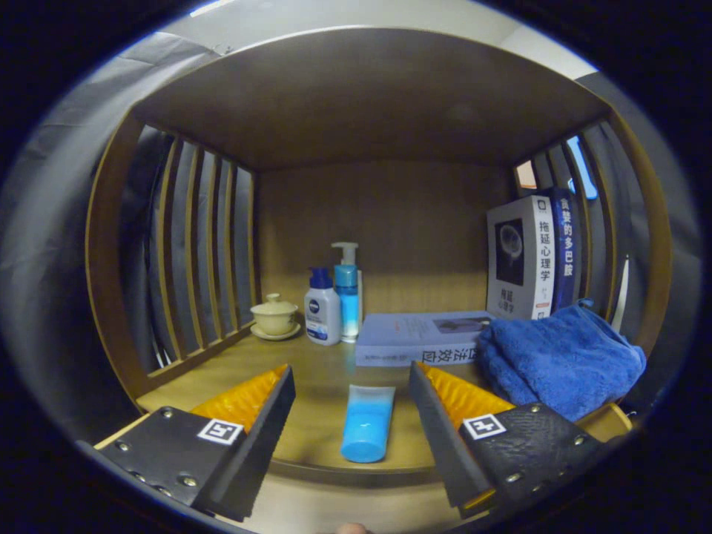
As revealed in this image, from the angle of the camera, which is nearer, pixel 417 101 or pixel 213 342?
pixel 417 101

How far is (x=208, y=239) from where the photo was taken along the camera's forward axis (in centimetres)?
32.1

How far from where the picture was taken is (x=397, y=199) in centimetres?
43.4

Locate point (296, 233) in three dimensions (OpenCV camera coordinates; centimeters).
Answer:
(-11.5, -7.4, 45.5)

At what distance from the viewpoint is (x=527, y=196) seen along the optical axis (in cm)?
25.7

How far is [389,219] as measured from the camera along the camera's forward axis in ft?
1.433

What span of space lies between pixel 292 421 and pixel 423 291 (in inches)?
13.28

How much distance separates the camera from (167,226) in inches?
8.95

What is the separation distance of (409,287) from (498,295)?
165 millimetres

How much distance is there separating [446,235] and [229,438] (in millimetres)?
450

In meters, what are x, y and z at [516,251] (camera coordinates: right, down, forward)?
(0.238, -0.030, 0.305)

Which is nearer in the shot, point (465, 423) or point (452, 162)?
point (465, 423)

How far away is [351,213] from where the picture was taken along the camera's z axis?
1.455 ft

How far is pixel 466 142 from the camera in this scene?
0.322m

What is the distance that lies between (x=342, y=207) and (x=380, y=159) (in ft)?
0.434

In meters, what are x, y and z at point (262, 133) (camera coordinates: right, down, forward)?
(-0.139, -0.232, 0.294)

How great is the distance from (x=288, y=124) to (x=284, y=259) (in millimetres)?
286

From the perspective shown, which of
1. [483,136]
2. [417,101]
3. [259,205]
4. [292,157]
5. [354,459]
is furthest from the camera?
[259,205]

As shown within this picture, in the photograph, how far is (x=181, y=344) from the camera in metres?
0.240

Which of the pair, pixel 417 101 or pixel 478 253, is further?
pixel 478 253

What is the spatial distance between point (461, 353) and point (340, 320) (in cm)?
19.1

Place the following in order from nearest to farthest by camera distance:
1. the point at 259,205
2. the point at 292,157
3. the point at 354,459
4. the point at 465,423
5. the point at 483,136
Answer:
the point at 465,423 → the point at 354,459 → the point at 483,136 → the point at 292,157 → the point at 259,205

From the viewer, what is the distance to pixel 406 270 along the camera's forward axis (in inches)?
17.16
